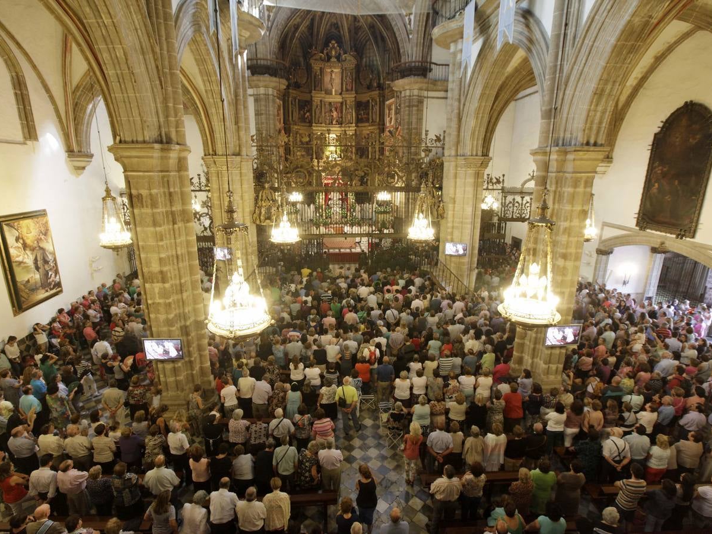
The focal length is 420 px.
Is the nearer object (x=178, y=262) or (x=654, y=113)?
(x=178, y=262)

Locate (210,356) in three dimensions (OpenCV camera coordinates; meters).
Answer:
(-2.80, 1.72, 7.98)

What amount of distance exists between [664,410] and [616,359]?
1758 mm

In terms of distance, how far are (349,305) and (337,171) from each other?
5.22 metres

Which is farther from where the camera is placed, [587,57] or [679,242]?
[679,242]

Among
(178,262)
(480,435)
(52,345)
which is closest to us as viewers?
(480,435)

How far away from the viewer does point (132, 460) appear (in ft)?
18.0

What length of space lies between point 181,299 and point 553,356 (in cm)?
666

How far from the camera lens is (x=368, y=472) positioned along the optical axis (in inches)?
188

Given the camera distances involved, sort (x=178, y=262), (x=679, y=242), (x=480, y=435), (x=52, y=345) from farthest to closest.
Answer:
(x=679, y=242) > (x=52, y=345) > (x=178, y=262) > (x=480, y=435)

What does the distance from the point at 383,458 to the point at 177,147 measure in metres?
5.75

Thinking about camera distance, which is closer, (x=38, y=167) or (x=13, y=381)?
(x=13, y=381)

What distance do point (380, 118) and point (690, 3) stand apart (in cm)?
1703

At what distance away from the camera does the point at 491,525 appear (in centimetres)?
457

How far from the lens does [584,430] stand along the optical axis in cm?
604

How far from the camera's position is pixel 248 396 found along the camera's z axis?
22.1 feet

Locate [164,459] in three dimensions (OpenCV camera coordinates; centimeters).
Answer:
(-230, 232, 497)

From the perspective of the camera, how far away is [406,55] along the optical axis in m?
17.8

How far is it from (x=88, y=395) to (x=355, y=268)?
30.8 feet

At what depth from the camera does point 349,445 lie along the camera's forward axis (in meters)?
6.90

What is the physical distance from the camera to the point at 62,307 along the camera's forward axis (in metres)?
11.0

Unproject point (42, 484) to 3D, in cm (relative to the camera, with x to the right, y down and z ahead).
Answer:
(-364, 252, 477)

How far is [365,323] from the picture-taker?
30.8 ft
